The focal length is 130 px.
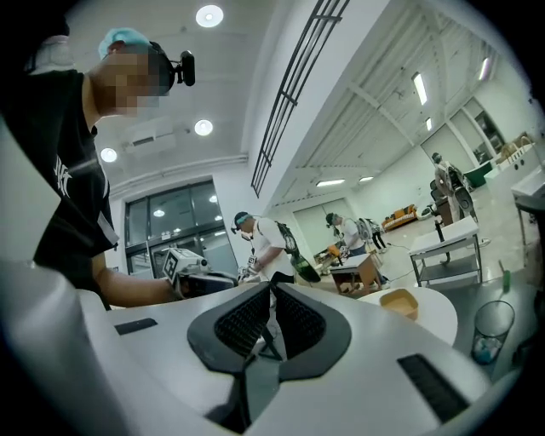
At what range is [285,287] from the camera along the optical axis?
9.4 cm

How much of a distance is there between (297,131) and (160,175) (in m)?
4.50

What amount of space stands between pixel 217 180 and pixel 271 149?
2342 mm

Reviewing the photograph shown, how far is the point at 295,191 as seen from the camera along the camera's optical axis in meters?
3.94

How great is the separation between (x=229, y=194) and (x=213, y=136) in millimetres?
2098

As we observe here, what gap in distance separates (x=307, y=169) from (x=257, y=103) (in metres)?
2.37

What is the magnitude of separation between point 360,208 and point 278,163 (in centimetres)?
521.0

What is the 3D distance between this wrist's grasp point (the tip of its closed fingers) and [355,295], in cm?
215.6

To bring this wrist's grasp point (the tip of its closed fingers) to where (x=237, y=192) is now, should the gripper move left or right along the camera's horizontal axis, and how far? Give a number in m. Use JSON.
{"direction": "left", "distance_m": 1.223}

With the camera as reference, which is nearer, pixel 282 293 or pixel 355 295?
pixel 282 293

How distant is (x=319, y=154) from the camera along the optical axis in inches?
101.32

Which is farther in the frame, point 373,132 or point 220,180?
point 220,180

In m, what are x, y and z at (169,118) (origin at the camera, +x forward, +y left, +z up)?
(2.424, 2.882, 2.870)

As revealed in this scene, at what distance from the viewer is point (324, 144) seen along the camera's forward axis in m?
2.29

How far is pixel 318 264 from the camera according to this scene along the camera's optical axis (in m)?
4.05

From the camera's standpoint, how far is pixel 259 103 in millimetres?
2768

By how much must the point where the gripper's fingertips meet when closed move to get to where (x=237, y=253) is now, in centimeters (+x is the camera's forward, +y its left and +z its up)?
(351.7, 104.7, -87.2)

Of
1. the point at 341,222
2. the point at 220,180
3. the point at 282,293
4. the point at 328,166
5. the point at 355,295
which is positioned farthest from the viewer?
the point at 220,180

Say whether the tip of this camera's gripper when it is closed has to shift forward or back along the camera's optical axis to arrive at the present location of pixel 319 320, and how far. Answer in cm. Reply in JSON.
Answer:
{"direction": "back", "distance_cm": 4.8}

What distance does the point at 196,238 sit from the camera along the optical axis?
11.661 ft

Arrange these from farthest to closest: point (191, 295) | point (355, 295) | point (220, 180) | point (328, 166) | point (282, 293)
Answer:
point (220, 180)
point (328, 166)
point (355, 295)
point (191, 295)
point (282, 293)

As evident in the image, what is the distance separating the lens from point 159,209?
3.50 meters

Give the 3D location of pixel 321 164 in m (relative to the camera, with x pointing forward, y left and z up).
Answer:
(2.991, -1.215, 1.439)

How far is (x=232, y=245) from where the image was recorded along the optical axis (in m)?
3.66

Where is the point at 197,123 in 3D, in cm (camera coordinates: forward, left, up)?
(276.3, 212.6, 275.5)

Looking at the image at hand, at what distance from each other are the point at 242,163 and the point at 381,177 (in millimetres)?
5932
